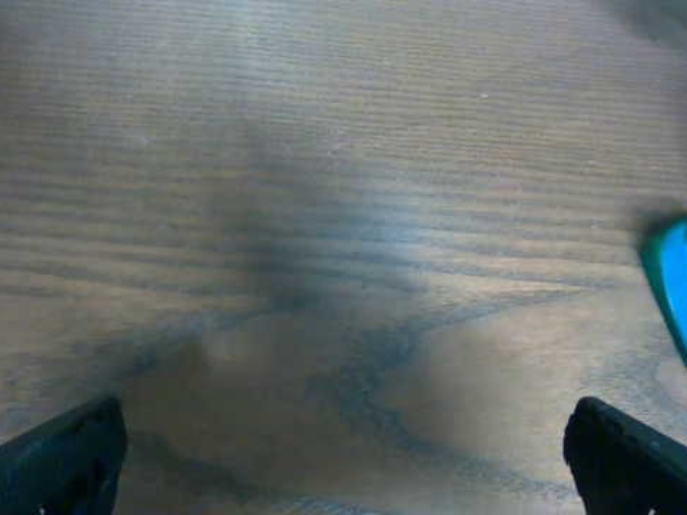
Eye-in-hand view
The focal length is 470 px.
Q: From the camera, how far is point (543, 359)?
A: Approximately 17.4cm
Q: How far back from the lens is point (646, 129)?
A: Approximately 22.6cm
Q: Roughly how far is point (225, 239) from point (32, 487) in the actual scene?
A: Approximately 10.7cm
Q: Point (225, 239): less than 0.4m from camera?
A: Yes
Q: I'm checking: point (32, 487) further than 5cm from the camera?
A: Yes
